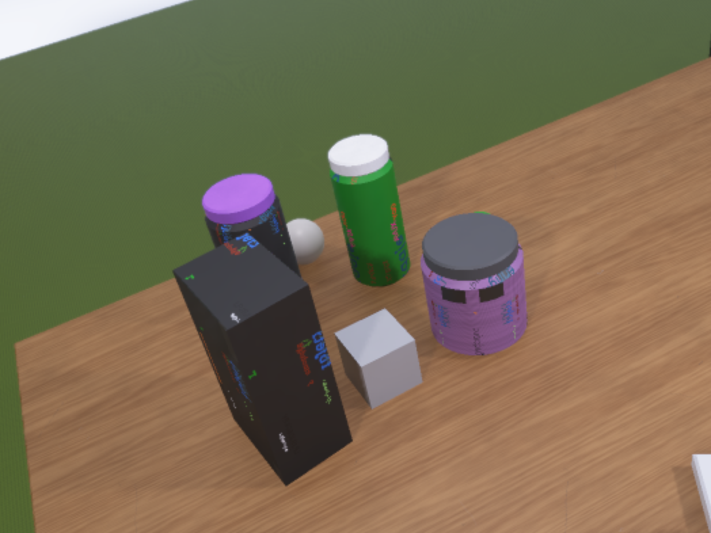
What distance separates the ball near <305, 240> from the camera? Report lengths in inches. Round it.
Answer:
30
What distance separates the box near <266, 353> from the camera? Report lengths in inches. Round it.
Answer:
20
What distance separates point <394, 338> from the camera? Report lengths in inches. Round it.
Answer:
24
What distance separates the jar near <474, 284> from the camera? Report lengths in inches. Round it.
Answer:
24
What distance separates point <395, 399> from the camera? Report lengths in inches. Round it.
Answer:
25
